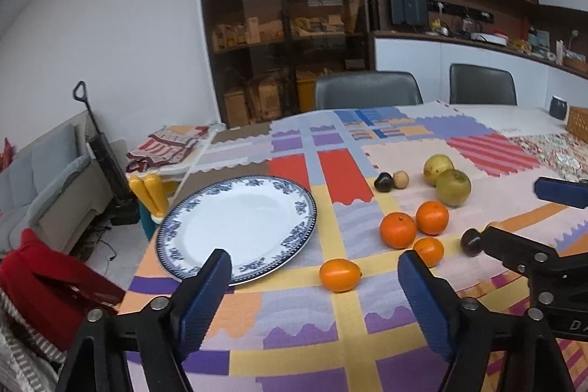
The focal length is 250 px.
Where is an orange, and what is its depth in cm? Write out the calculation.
Location: (398, 229)
Edges: (389, 246), (406, 213)
Apparent span = √((406 − 389)² + (246 − 213)²) = 37 px
True span ≈ 3.9 cm
Distance = focal length × true span ÷ apparent span = 250 × 3.9 ÷ 37 = 26.4 cm
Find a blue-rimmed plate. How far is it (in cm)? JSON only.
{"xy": [261, 218], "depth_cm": 32.6}
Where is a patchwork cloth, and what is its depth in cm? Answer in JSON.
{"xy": [293, 359], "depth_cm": 16.9}
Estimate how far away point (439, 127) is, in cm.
56.5
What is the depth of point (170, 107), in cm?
147.2
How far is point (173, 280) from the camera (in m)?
0.240
